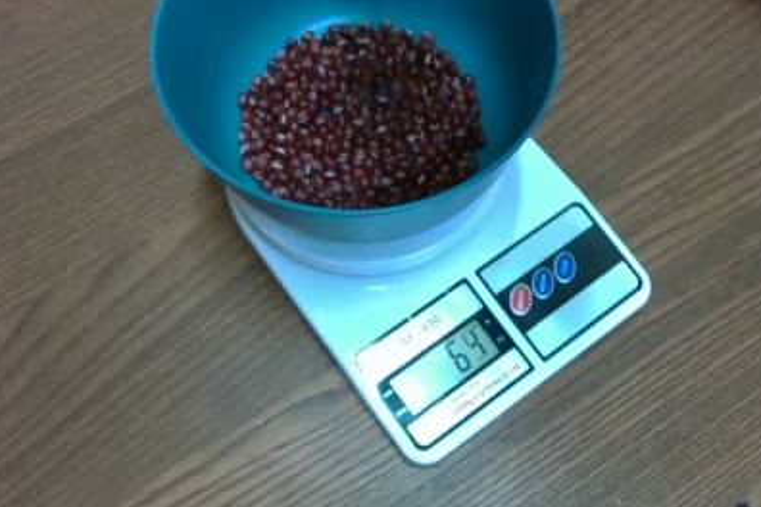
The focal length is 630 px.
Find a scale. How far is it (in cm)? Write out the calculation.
Position in the image: (452, 312)
Endpoints: (319, 337), (554, 164)
Apparent size = √((554 - 319)² + (337 - 164)²) = 292 px
Real size ≈ 15.1 cm
Depth = focal length × real size / apparent size = 630 × 15.1 / 292 = 32.6 cm
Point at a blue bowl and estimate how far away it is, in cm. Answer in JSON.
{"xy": [221, 31], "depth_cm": 28.8}
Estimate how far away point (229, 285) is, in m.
0.33
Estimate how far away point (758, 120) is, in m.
0.36
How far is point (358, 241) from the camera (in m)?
0.28
